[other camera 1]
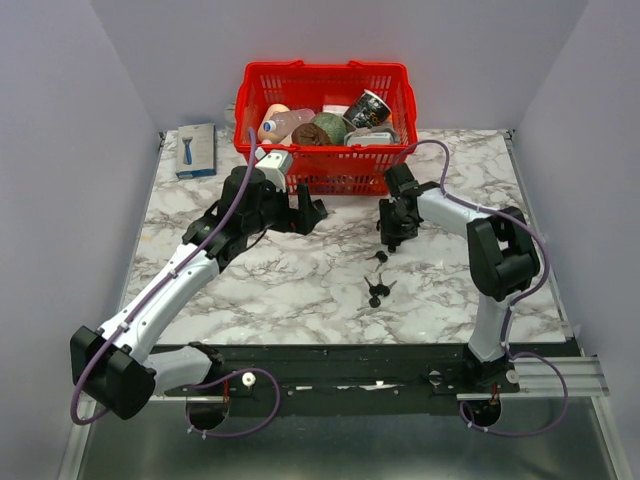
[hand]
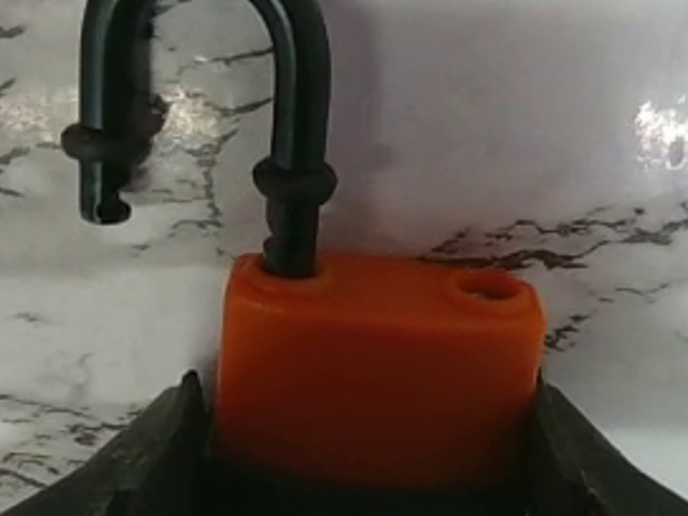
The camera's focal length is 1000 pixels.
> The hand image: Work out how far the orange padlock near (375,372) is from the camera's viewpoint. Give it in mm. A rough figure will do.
127mm
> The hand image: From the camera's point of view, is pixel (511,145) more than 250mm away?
nope
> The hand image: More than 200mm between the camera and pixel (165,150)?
nope
